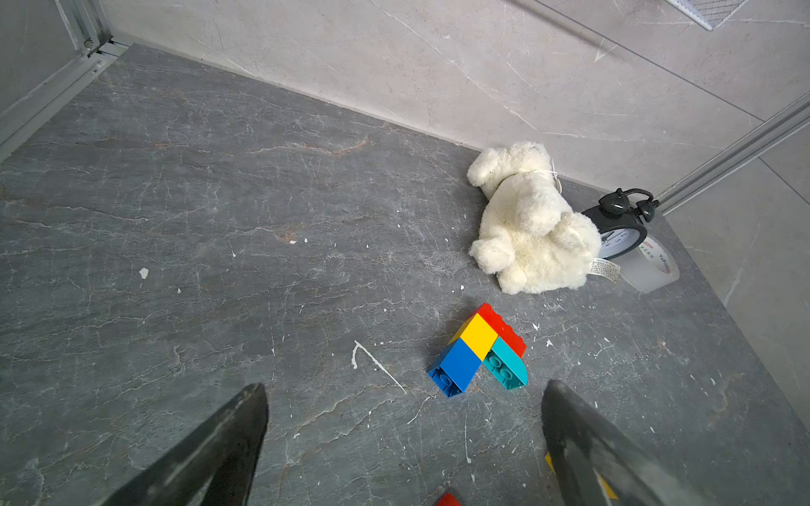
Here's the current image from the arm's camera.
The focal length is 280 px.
approach-axis distance from fingertips to the plush toy seen at (538,243) (inches): 10.3
sideways alignment to the plush toy seen at (538,243) (inches): 6.8 right
